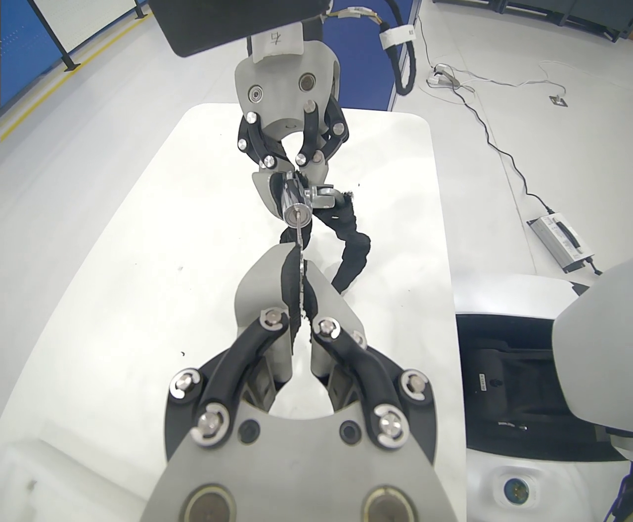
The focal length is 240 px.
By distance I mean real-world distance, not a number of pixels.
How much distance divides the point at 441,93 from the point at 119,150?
2.326 meters

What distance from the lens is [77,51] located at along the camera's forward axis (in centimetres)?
227.7

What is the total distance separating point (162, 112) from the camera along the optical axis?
1716 mm

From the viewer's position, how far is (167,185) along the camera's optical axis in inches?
18.44

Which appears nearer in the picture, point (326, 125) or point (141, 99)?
point (326, 125)

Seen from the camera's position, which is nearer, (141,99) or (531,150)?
(531,150)

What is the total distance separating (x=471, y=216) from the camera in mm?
1145

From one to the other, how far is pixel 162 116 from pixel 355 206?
77.51 inches

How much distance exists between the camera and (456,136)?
143.2 centimetres

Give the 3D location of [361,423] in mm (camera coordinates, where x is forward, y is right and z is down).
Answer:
(61, 16, 42)

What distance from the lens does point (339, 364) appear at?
0.079 meters

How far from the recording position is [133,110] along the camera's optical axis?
69.08 inches

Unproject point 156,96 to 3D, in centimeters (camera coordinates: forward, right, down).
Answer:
(183.2, -119.1, -137.1)

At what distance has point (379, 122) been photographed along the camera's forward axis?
528 mm

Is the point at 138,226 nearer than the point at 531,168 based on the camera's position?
Yes

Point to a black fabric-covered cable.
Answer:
(353, 247)

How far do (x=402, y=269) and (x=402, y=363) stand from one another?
13.6 cm

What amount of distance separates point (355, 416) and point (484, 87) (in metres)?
2.552

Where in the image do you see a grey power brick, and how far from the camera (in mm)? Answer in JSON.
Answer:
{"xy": [561, 238], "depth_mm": 956}

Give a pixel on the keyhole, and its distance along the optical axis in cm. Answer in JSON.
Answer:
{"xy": [296, 215], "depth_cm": 14.4}
